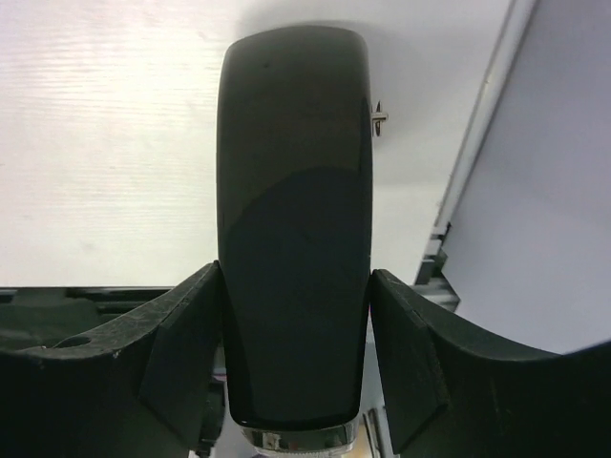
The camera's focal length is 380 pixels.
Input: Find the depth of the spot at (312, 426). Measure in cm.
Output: 11.9 centimeters
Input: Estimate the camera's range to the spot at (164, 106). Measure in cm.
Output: 27.0 centimeters
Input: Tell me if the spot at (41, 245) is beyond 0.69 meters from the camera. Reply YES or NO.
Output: NO
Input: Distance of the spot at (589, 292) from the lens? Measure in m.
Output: 0.229 meters
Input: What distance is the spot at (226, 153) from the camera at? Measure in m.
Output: 0.132 meters
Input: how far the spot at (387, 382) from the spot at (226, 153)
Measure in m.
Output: 0.091 meters
